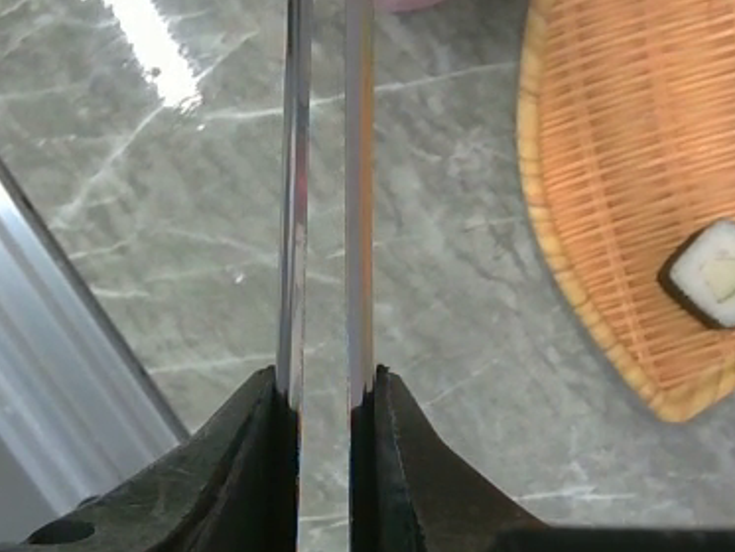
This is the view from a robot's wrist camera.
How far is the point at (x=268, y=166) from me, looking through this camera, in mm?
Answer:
393
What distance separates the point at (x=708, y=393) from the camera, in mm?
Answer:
365
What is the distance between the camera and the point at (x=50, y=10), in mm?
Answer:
381
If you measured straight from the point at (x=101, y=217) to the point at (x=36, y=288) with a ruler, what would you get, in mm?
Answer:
55
